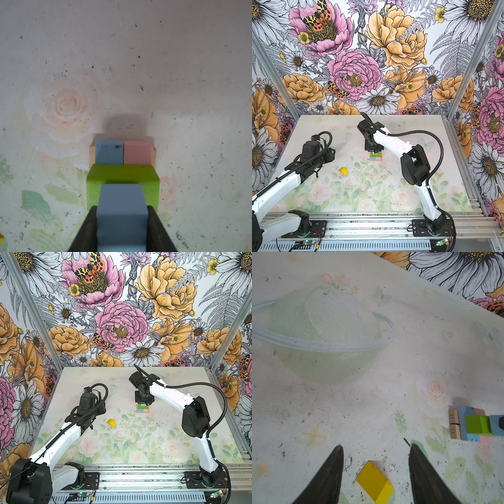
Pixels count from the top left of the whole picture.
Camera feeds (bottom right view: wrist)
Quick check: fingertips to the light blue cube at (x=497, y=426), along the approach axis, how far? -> 10 cm
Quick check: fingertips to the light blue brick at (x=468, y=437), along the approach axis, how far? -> 12 cm
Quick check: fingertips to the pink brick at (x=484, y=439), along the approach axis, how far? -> 12 cm
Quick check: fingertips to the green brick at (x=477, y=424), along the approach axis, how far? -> 12 cm
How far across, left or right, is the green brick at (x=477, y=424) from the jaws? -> 17 cm right
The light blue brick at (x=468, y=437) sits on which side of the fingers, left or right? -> right
